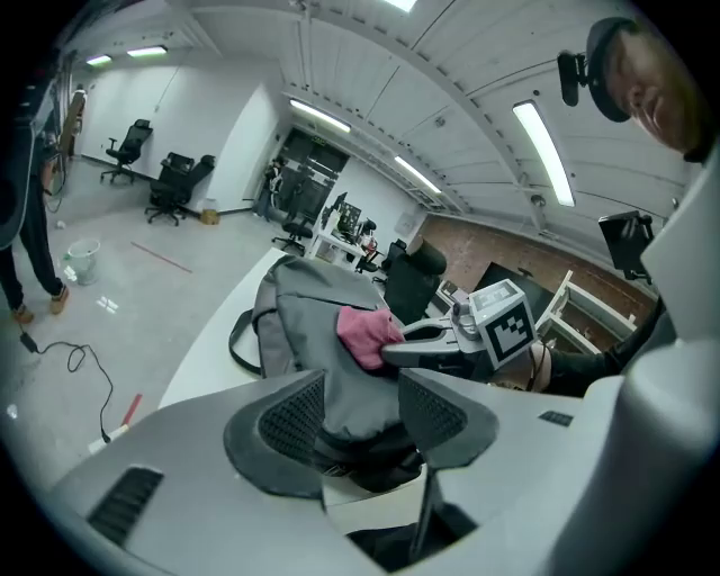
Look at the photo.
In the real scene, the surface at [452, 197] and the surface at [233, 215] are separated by 5.19 m, point to point.
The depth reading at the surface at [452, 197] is 3.68 m.
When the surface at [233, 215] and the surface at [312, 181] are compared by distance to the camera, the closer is the surface at [233, 215].
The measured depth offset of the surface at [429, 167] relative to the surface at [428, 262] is 2.21 m.
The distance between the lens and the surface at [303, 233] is 2.88 m.
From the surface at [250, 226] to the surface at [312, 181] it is 2.44 m.
